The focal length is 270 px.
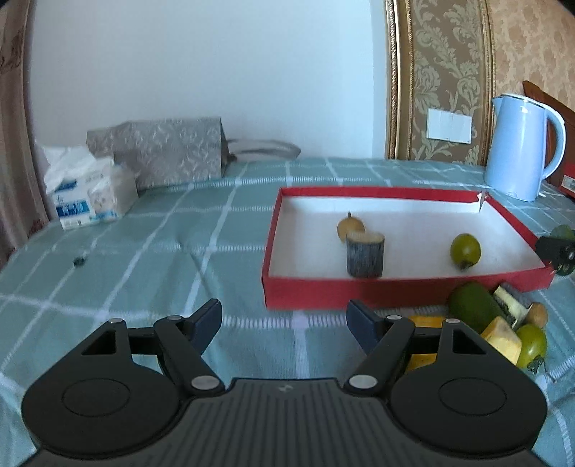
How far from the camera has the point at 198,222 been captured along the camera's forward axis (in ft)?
1.127

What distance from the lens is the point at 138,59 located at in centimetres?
58.1

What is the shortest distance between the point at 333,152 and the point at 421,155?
265mm

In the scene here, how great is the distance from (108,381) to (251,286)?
0.599ft

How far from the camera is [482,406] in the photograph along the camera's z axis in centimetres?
4.1

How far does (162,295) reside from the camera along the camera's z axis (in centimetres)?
22.1

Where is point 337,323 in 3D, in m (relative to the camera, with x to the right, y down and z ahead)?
(0.039, 0.063, 0.195)

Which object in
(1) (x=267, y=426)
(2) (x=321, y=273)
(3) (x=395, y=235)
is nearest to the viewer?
(1) (x=267, y=426)

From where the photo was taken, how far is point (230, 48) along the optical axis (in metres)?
0.601

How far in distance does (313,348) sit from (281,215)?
18.8cm

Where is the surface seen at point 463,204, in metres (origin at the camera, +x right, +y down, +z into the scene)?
(0.266, -0.053, 0.339)

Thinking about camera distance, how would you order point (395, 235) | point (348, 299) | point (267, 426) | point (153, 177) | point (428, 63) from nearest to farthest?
point (267, 426)
point (348, 299)
point (395, 235)
point (153, 177)
point (428, 63)

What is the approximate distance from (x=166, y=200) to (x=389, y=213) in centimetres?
34.7

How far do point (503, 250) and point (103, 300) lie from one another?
453 millimetres

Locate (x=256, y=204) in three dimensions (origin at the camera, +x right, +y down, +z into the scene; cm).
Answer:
(-4.3, -5.0, 38.7)

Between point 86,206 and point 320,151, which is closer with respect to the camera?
point 86,206

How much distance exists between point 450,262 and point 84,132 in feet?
3.351

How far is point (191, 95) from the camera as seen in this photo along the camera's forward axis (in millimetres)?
660

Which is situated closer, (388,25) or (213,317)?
(213,317)

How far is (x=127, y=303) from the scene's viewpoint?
0.211 m

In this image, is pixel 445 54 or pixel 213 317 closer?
pixel 213 317

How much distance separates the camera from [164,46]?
0.572 meters

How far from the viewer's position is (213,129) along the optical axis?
0.445 m
